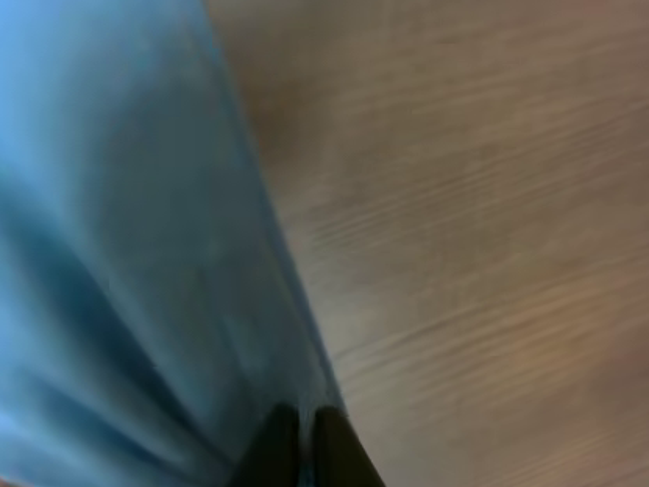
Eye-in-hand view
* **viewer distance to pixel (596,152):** 28.7 centimetres.
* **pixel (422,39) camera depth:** 24.2 centimetres.
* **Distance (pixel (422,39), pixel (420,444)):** 26.0 centimetres.
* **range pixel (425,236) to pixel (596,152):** 10.6 centimetres.
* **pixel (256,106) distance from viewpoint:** 23.9 centimetres.
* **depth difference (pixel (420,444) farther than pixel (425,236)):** 6.5 centimetres.
